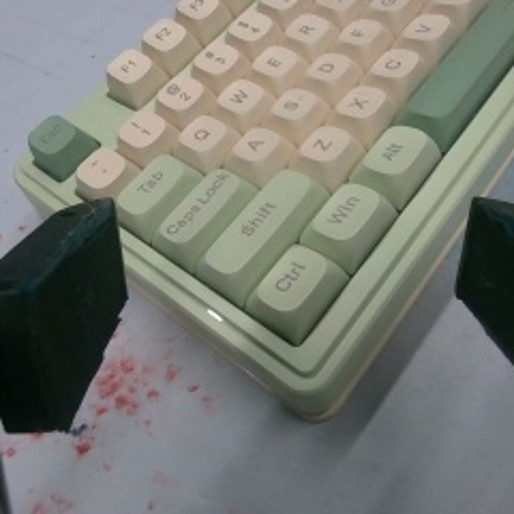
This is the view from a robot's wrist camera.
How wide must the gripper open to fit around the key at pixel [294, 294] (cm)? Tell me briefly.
Looks like 2.2 cm.
